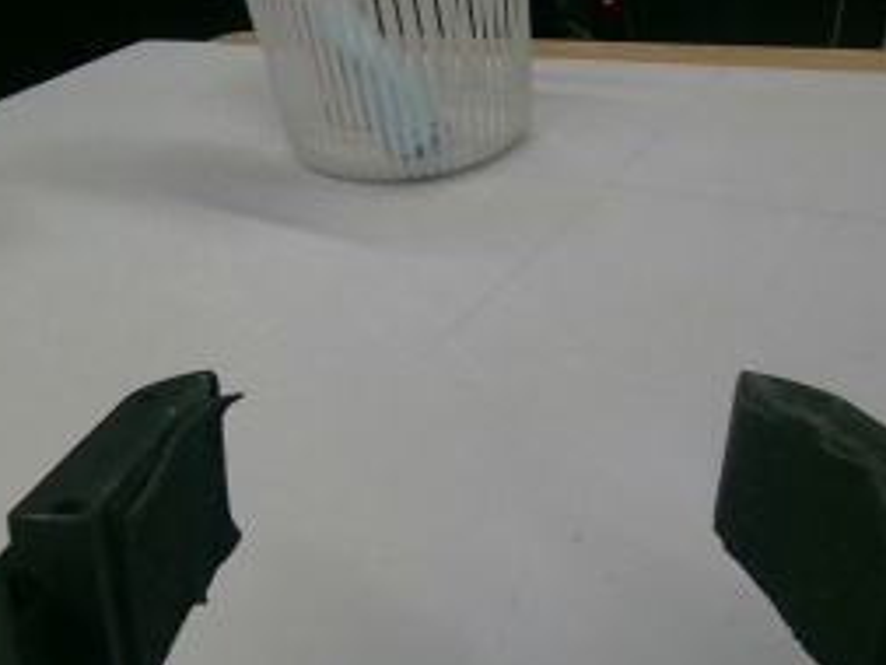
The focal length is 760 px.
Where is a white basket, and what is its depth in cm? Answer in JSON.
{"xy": [393, 57], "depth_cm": 30.6}
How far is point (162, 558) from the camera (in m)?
0.08
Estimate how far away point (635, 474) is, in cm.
19.0
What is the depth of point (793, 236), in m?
0.26
